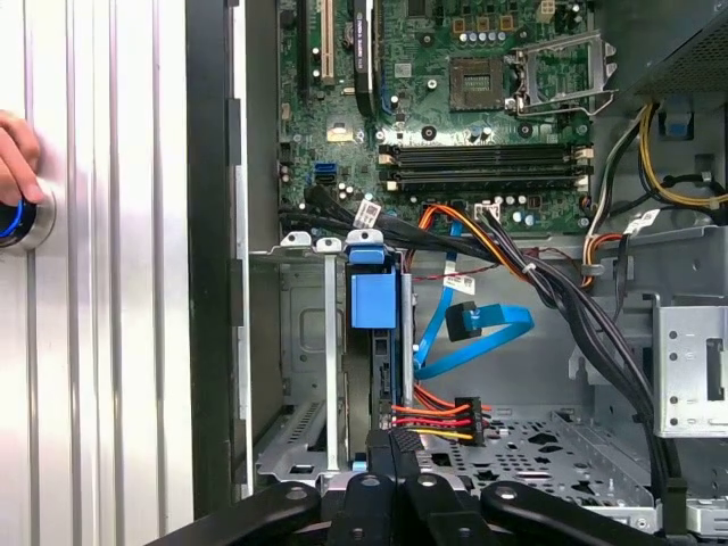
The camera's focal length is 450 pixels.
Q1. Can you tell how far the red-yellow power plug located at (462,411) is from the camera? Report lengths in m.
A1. 0.227 m.

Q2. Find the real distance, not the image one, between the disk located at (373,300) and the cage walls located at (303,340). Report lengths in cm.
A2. 17.3 cm.

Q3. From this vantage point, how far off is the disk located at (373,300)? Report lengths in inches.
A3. 8.6 in.

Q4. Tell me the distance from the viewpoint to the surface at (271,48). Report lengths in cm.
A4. 35.1 cm.

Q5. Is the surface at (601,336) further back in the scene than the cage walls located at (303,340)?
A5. Nope.

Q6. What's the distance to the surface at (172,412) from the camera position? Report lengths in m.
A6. 0.393 m.

